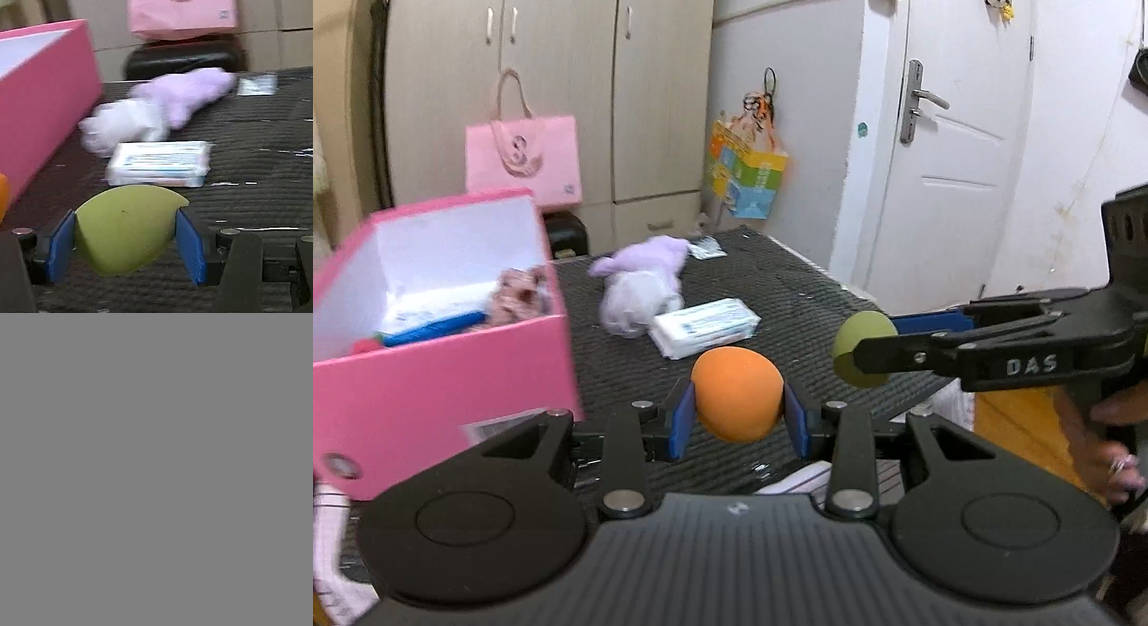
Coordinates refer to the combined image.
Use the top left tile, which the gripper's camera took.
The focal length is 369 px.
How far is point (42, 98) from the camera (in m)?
0.388
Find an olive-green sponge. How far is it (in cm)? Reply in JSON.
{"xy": [124, 232], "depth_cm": 13.7}
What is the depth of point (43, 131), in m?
0.389
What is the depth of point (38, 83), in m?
0.379
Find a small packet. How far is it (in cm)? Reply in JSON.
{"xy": [258, 85], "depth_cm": 42.8}
